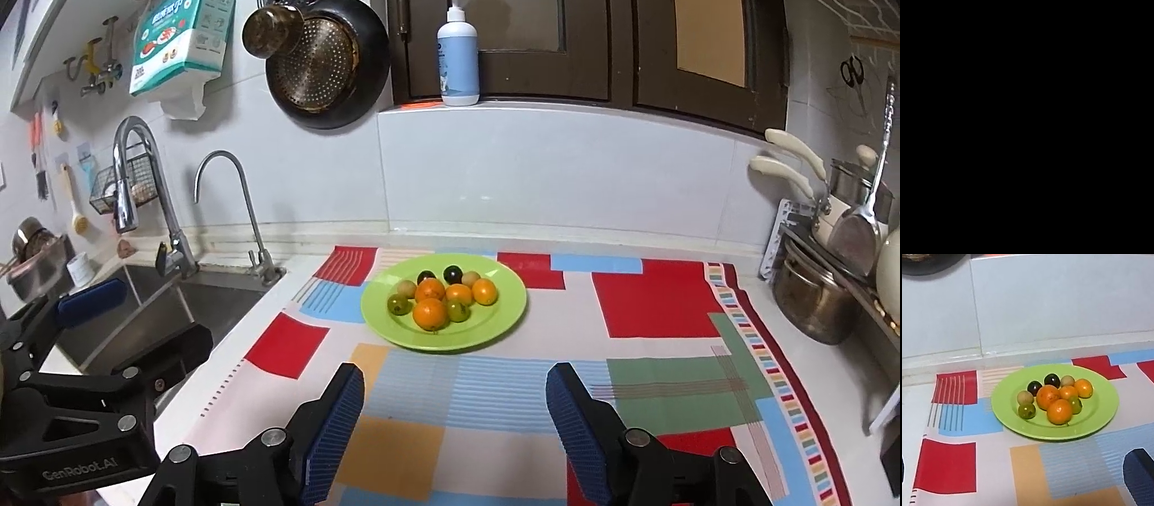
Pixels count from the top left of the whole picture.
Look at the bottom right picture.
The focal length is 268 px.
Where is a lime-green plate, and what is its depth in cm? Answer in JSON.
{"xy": [1097, 427], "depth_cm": 37.7}
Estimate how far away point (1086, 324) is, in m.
0.558
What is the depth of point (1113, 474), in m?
0.320
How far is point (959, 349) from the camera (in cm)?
55.9
